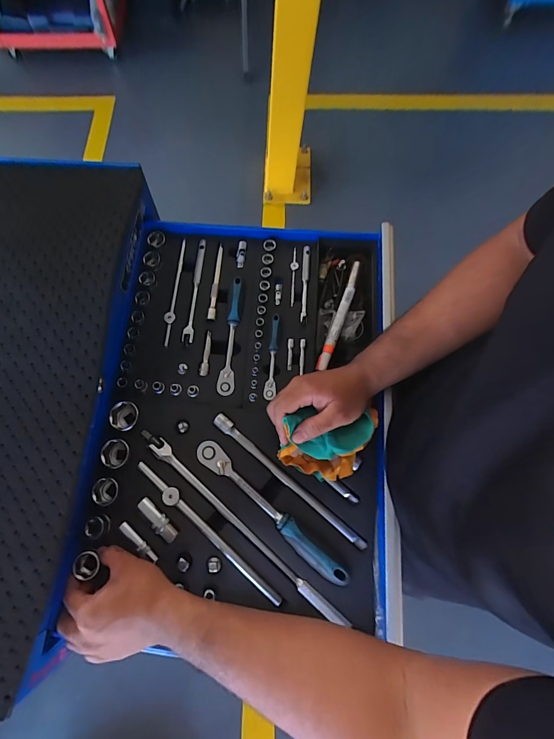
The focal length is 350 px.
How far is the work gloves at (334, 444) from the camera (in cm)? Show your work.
Endpoints: (283, 424), (378, 424)
True size ≈ 11.9 cm
Size in pixels = 378 - 283 = 95 px
Depth = focal length × true size / size in pixels = 350 × 11.9 / 95 = 43.8 cm
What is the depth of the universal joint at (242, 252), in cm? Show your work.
Endpoints: (242, 240), (239, 268)
True size ≈ 4.7 cm
Size in pixels = √((242 - 239)² + (268 - 240)²) = 28 px
Depth = focal length × true size / size in pixels = 350 × 4.7 / 28 = 58.8 cm
